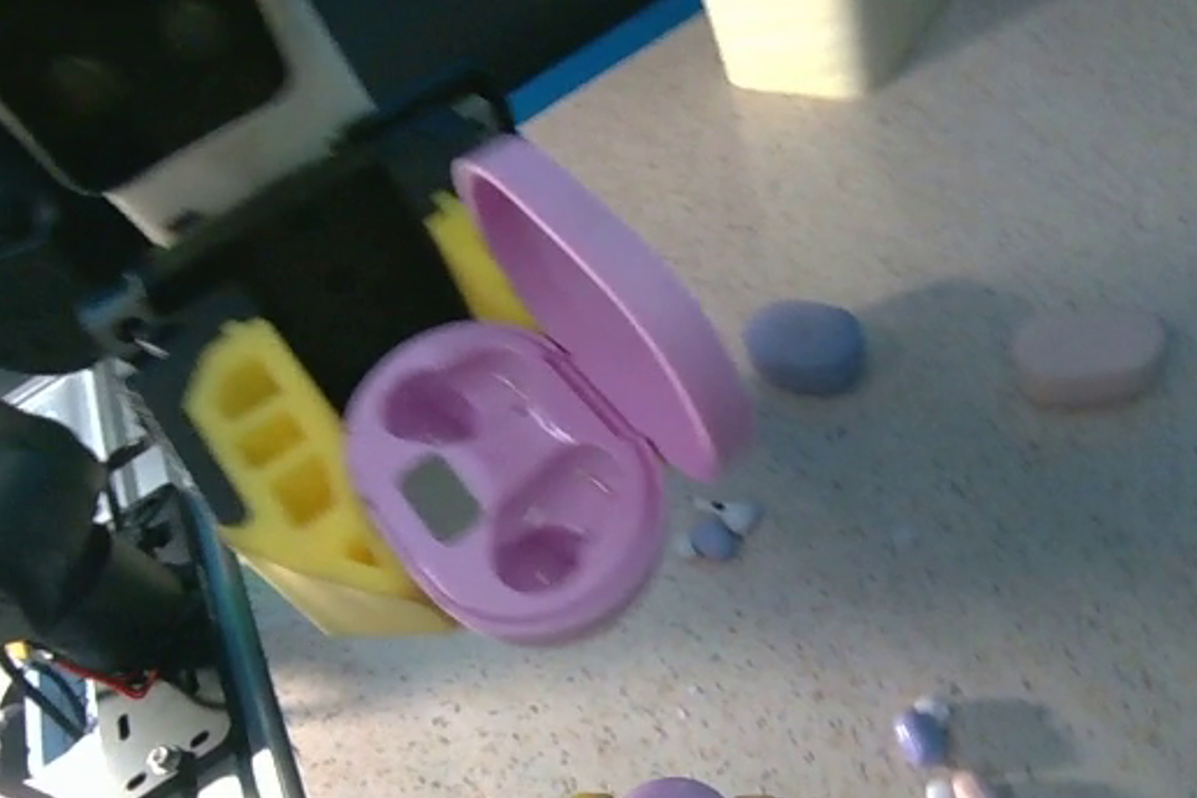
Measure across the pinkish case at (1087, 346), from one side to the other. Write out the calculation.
Physical size: about 4.5 cm
Edges: (1087, 307), (1087, 409)
Apparent size = 409 - 307 = 102 px
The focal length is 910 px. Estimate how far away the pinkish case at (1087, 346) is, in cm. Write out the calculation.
Depth = focal length * physical size / apparent size = 910 * 4.5 / 102 = 40.1 cm
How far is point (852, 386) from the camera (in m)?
0.439
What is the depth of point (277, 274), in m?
0.179
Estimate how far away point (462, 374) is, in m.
0.151
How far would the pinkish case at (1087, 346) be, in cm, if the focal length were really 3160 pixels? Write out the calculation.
Depth = focal length * physical size / apparent size = 3160 * 4.5 / 102 = 139.4 cm
